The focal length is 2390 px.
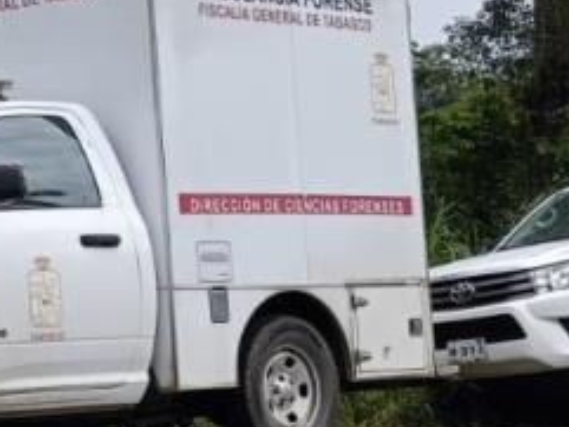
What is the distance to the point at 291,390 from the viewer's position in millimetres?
12596

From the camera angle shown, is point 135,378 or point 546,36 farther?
point 546,36

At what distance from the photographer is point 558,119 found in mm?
32637

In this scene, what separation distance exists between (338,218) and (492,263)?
3.47m

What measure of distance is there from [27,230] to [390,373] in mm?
2776

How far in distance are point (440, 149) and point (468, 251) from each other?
10.0m

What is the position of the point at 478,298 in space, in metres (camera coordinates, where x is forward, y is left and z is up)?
(15.94, -1.29, -0.57)

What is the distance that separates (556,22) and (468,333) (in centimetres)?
1714

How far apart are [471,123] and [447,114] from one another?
110 cm

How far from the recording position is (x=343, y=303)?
1286 centimetres

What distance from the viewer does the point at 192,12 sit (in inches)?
477

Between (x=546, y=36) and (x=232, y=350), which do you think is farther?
(x=546, y=36)

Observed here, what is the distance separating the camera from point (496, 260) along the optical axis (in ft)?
53.0

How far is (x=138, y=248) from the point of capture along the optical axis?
1166 cm

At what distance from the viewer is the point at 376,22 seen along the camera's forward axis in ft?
43.7

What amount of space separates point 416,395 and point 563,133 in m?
15.0

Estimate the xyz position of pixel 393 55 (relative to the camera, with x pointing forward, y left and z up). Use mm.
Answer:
(13389, -606, 884)

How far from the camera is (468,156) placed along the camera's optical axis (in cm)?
3201

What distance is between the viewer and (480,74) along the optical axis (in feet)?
117

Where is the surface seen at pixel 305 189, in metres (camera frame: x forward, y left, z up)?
(12.64, -0.11, 0.12)
